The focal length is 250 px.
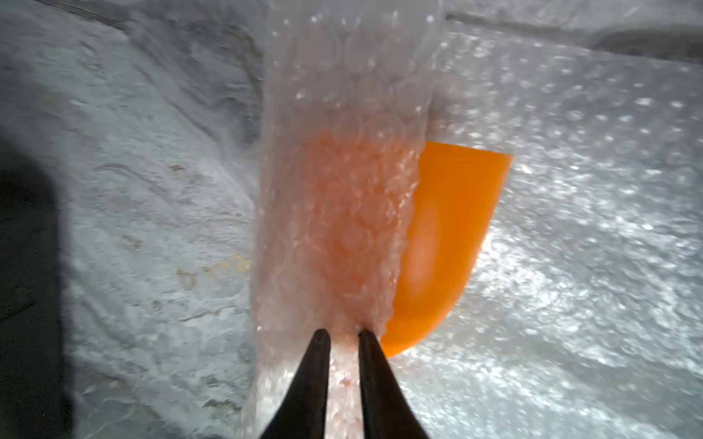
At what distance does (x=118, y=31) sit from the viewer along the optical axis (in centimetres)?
14.3

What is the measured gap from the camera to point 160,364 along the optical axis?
0.652ft

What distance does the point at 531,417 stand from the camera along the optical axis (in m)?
0.201

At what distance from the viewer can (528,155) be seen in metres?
0.152

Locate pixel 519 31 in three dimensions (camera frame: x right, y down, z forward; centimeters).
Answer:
(9.6, -9.3, 13.7)

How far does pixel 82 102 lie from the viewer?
151mm

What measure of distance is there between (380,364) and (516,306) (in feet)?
0.503

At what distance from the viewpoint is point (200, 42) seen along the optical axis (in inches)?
5.64

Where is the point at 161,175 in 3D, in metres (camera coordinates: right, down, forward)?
(-0.124, -0.021, 0.164)

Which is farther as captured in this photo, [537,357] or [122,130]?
[537,357]

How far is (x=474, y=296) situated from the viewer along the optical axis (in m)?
0.176

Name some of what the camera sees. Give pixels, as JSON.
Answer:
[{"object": "wrap", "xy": [343, 96]}]

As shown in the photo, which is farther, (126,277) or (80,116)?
(126,277)

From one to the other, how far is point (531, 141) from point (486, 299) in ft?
0.339

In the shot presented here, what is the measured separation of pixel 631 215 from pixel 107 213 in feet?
1.144

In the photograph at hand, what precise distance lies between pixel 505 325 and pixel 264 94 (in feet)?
0.731

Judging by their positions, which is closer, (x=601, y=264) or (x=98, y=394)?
(x=601, y=264)

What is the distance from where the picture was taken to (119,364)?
19.9 cm
